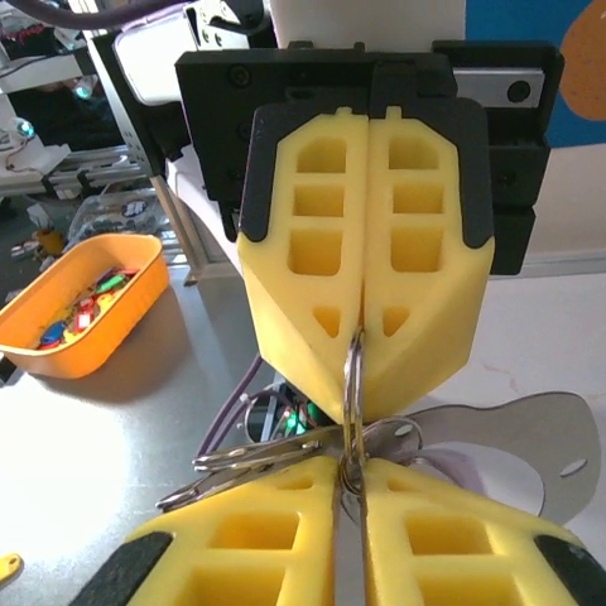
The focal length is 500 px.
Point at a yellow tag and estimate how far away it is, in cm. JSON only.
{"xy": [0, 568], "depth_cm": 45.7}
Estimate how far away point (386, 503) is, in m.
0.072
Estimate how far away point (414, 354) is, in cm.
9.0
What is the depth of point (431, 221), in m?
0.098
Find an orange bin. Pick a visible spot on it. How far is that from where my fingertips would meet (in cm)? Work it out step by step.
Where the fingertips would meet: at (351, 480), depth ≈ 9.4 cm
Orange bin: at (14, 331), depth ≈ 66.4 cm
Forward = object depth - fingertip depth = 66.4 - 9.4 = 57.0 cm
Right of the fingertips ≈ -44.7 cm
Down from the fingertips ≈ 0.5 cm
Straight-line distance = sqrt(forward^2 + right^2 + down^2) = sqrt(57.0^2 + (-44.7)^2 + 0.5^2) = 72.4 cm
